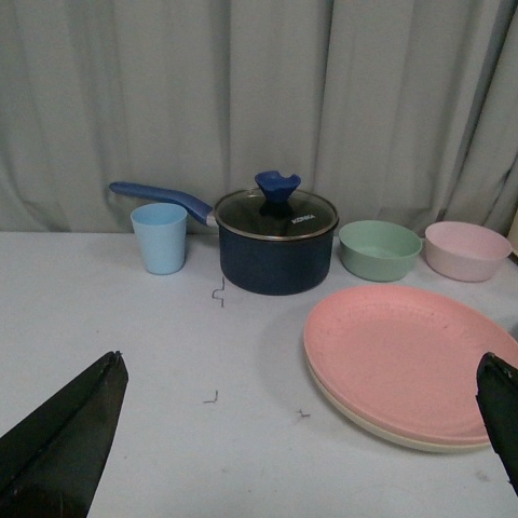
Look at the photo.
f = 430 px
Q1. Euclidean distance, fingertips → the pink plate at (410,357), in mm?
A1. 403 mm

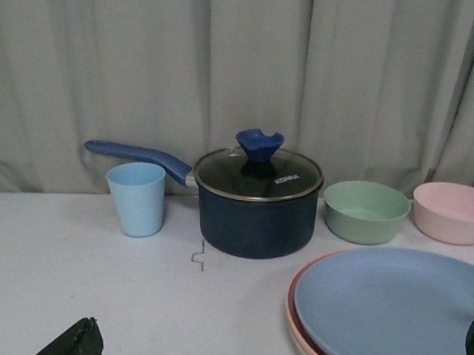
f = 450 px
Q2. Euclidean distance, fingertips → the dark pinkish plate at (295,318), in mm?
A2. 347 mm

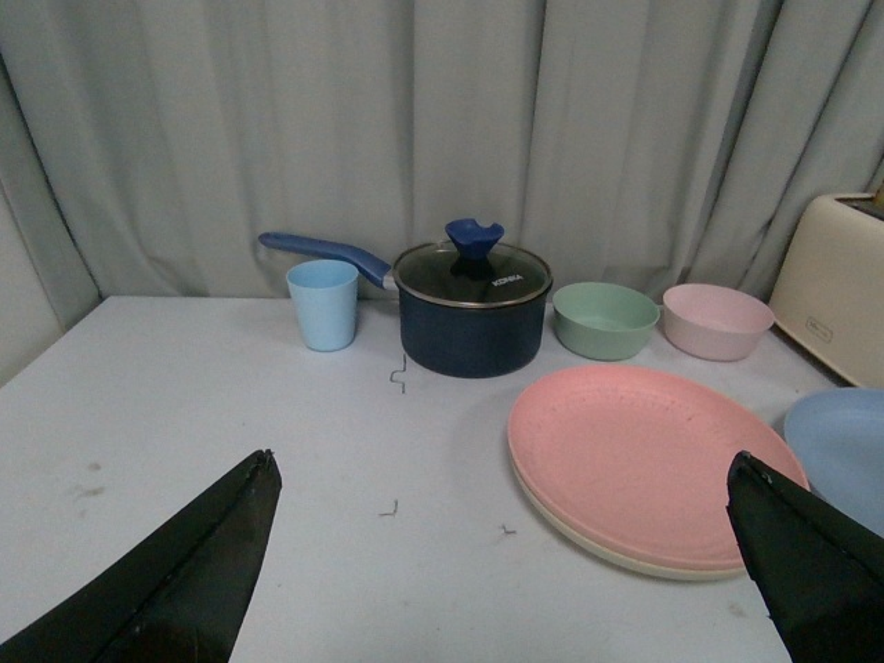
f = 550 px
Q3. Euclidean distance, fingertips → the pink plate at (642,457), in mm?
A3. 403 mm

